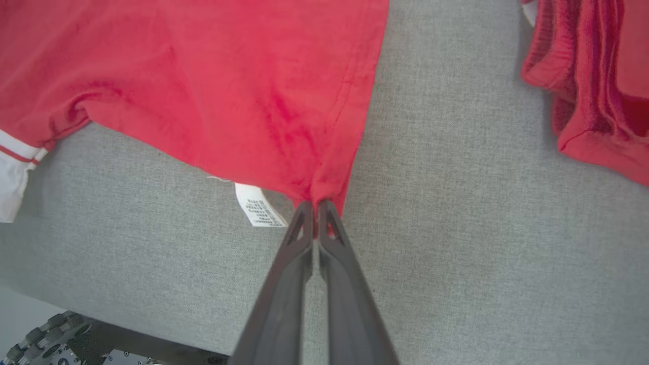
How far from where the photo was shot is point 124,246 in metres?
0.182

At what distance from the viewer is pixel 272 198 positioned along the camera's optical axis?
0.169 m

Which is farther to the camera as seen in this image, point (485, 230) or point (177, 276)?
point (177, 276)

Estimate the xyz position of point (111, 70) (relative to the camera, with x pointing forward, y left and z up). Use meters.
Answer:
(0.175, 0.156, 0.096)

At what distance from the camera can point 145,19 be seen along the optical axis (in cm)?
17.4

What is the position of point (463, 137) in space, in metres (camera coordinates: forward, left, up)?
(0.159, -0.090, 0.041)

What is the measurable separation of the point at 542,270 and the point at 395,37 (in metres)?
0.182

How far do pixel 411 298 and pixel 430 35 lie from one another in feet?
0.583

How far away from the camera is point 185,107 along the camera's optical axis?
0.566 ft

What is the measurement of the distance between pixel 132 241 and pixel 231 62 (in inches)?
5.85

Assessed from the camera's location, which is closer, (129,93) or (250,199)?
(250,199)

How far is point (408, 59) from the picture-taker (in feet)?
0.541

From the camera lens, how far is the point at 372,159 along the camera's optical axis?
16.3cm

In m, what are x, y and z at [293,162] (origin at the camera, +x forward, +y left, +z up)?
(0.157, 0.019, 0.025)

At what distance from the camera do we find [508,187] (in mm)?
155

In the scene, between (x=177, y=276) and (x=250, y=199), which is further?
(x=177, y=276)

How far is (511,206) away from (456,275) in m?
0.056

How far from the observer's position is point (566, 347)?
15.5 centimetres

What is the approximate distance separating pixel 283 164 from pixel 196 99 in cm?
7.5

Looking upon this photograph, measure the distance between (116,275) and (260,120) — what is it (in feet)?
0.536

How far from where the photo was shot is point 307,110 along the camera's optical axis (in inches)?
6.22
